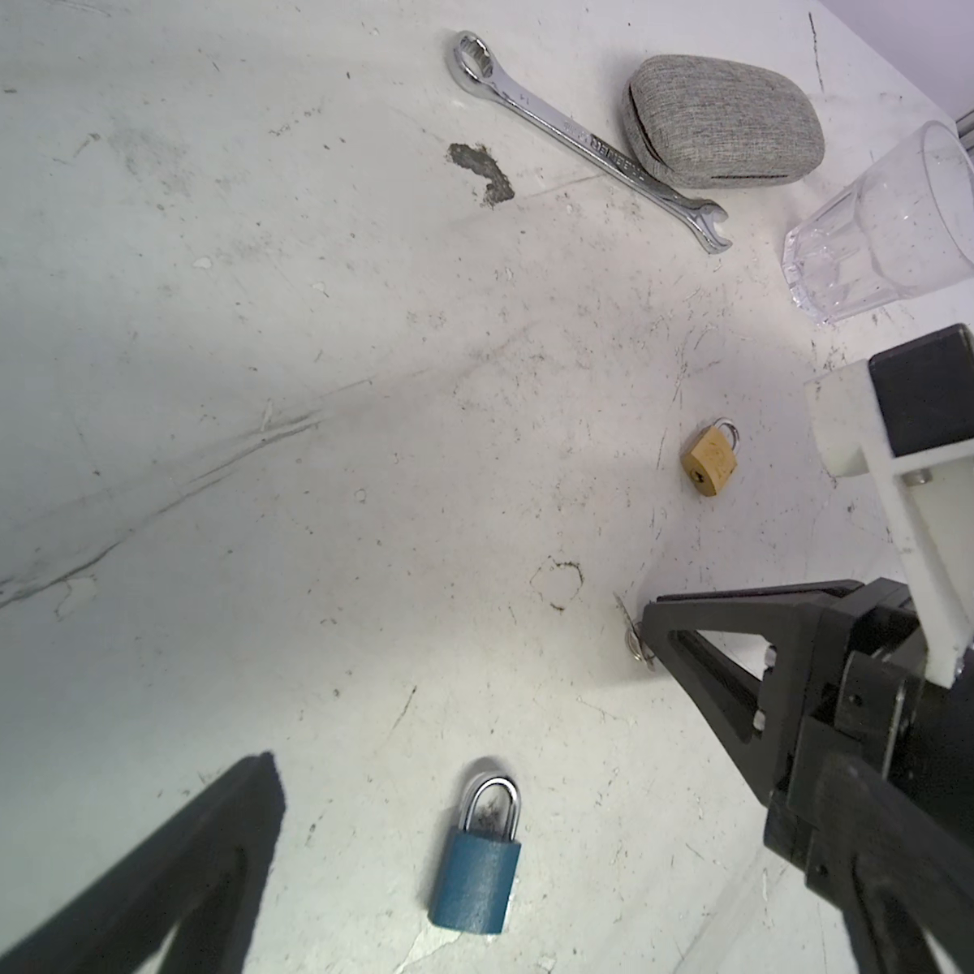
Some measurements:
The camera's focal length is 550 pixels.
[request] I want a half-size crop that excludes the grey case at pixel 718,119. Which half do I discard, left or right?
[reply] right
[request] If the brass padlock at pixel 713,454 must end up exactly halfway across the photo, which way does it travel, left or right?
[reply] left
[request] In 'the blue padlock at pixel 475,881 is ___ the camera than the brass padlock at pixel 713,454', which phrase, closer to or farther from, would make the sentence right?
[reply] closer to
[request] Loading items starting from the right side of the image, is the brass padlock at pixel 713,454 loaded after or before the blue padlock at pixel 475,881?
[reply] before
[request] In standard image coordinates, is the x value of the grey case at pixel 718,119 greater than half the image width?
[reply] yes
